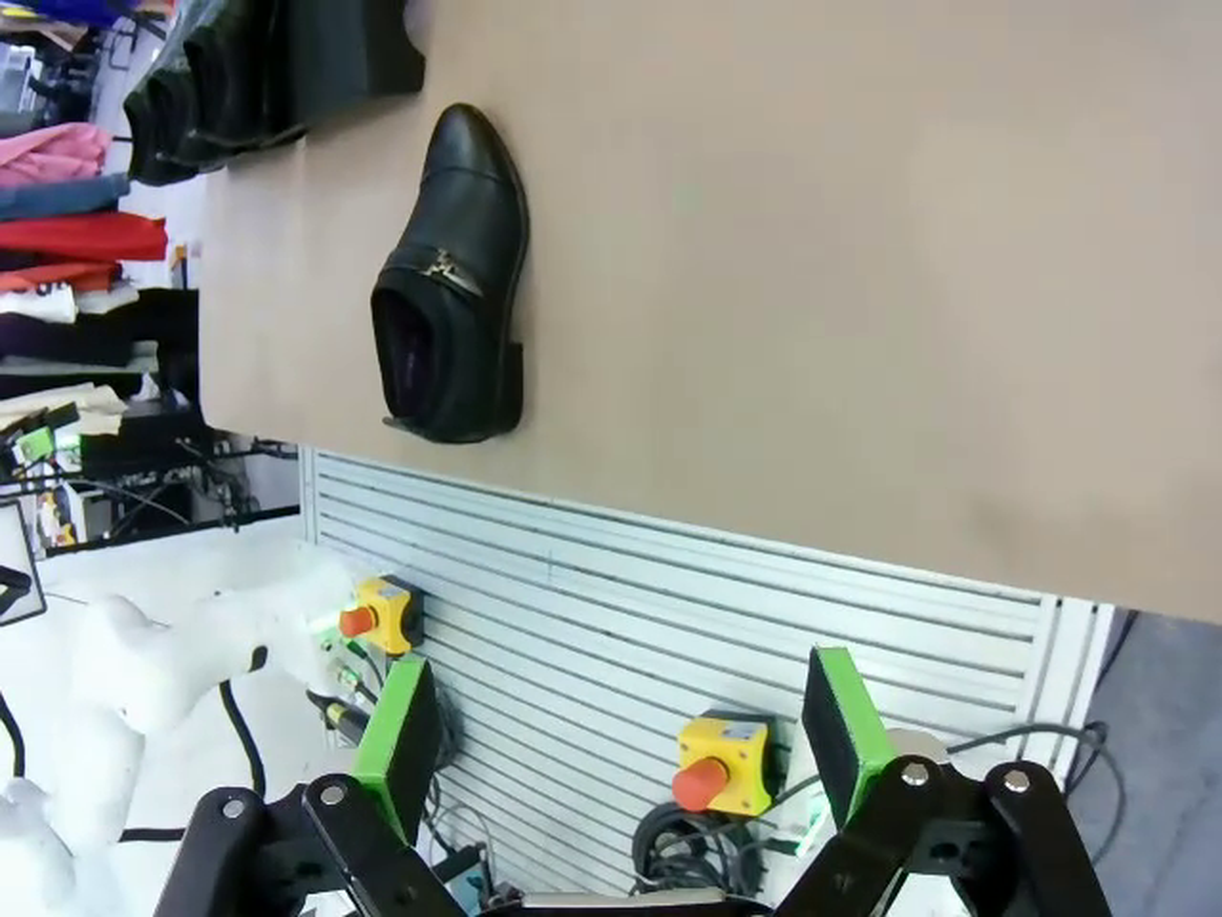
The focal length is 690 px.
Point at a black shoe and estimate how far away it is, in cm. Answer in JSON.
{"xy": [447, 281], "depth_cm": 46.3}
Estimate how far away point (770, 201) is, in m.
0.398
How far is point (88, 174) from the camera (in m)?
1.455
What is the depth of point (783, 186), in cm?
39.2
